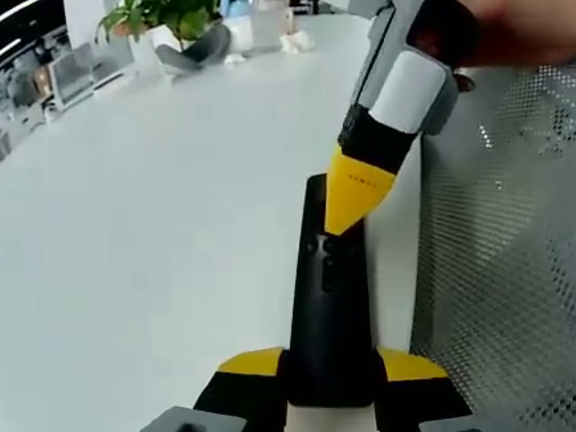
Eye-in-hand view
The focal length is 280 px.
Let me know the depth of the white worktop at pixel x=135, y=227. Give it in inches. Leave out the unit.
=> 8.1
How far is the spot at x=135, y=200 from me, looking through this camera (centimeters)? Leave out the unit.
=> 23.0
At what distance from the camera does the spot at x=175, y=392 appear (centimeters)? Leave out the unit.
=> 11.6
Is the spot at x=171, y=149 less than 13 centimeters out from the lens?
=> No.
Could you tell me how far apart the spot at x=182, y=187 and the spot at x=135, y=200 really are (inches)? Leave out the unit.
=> 1.9
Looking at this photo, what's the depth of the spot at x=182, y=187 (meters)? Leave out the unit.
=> 0.233
